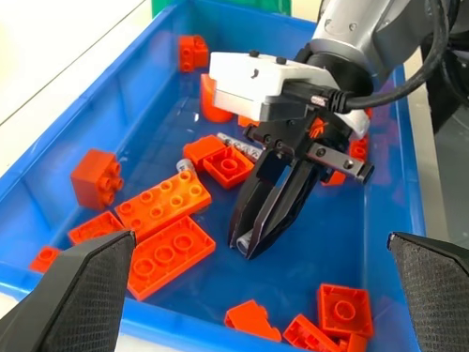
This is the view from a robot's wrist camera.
In the real world, the longest dimension of the orange brick at 179,195 is about 0.057m.
The camera is separated from the orange brick at 179,195 by 0.253m.
